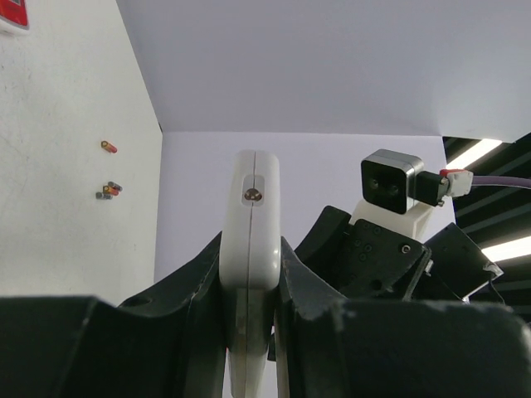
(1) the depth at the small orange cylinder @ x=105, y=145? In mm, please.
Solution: 501 millimetres
